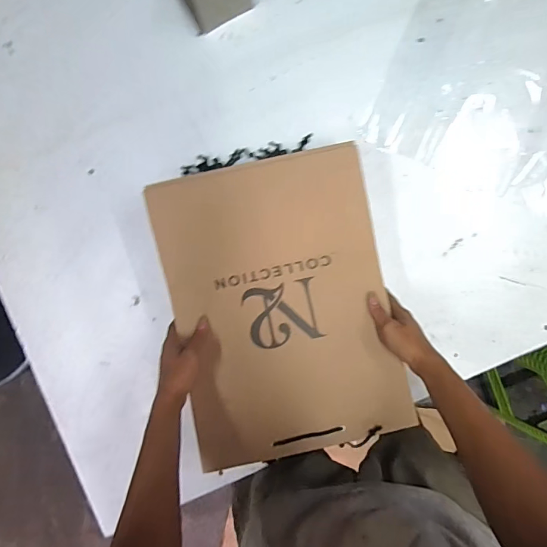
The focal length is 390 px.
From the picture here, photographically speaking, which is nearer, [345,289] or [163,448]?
[163,448]

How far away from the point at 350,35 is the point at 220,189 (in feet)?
1.306

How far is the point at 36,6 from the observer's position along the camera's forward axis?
722 millimetres

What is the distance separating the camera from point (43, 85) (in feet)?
2.363

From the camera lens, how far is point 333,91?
2.315 ft

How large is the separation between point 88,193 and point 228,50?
374 millimetres

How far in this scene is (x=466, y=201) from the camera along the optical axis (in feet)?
2.331

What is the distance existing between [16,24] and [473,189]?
91.5 cm

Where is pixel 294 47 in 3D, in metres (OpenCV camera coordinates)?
(0.040, -0.421, 0.702)

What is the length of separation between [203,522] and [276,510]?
1.174 meters

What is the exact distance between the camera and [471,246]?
720 millimetres

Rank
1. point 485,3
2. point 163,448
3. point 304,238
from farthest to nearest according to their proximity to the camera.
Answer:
point 485,3 > point 304,238 > point 163,448

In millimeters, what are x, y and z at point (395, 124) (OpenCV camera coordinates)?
(227, -277, 703)

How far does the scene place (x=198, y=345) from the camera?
0.633m

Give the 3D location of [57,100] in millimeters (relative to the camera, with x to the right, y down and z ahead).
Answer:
(-400, -322, 722)

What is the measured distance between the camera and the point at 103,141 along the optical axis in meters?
0.726

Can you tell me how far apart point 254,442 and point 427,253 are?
0.439 m

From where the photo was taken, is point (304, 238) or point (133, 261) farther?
point (133, 261)

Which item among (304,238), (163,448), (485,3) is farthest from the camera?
(485,3)

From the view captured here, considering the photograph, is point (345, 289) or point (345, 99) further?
point (345, 99)

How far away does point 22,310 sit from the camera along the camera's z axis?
768mm

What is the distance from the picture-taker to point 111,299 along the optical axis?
2.479ft

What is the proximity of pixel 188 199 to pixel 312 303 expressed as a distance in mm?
254
